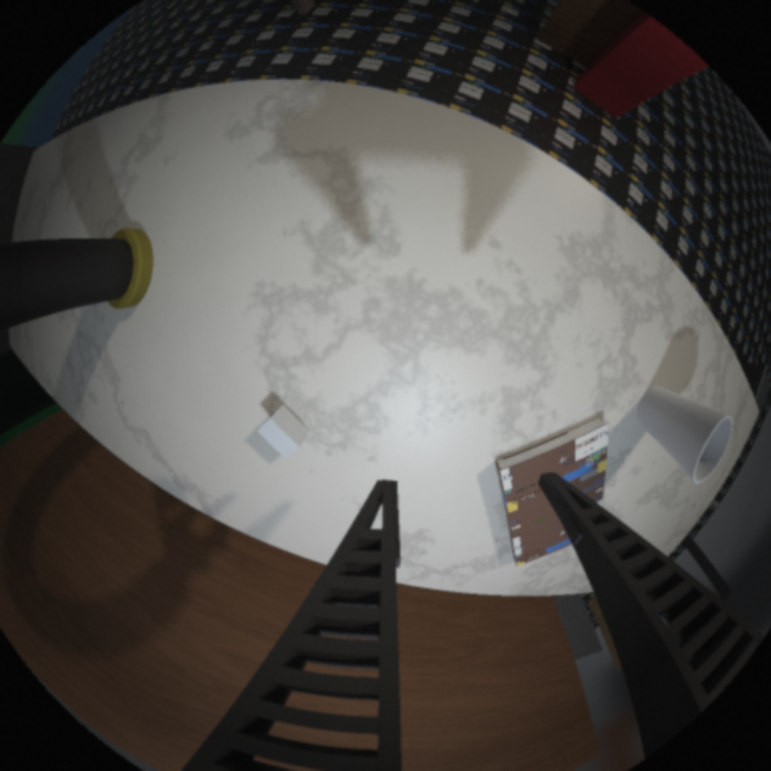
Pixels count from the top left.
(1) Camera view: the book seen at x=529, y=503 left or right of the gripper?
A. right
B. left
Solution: A
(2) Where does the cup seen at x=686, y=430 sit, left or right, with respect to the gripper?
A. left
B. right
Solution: B
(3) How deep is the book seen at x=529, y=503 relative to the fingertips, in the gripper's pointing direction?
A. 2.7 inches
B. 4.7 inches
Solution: B
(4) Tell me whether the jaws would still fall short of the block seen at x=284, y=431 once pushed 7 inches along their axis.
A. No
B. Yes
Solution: A
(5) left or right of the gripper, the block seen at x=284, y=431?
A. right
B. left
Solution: B
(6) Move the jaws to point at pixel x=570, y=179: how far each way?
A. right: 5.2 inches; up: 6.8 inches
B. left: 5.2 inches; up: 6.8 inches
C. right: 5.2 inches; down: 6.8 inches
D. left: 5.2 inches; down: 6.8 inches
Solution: A
